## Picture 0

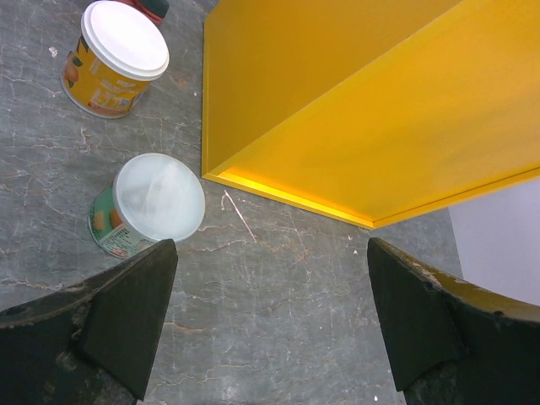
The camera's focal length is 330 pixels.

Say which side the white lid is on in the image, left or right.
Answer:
Left.
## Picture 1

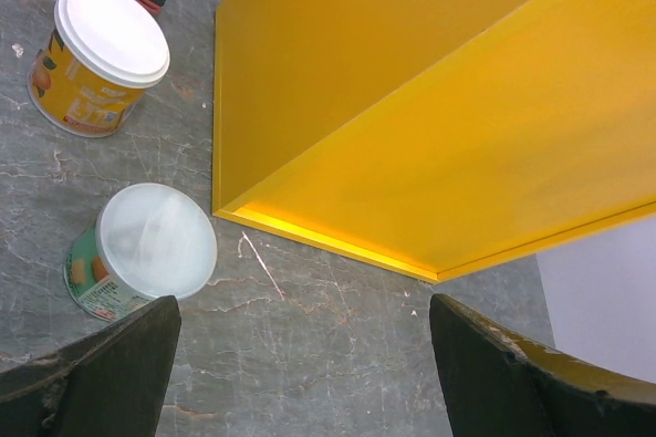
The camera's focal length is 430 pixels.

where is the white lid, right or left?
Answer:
Left.
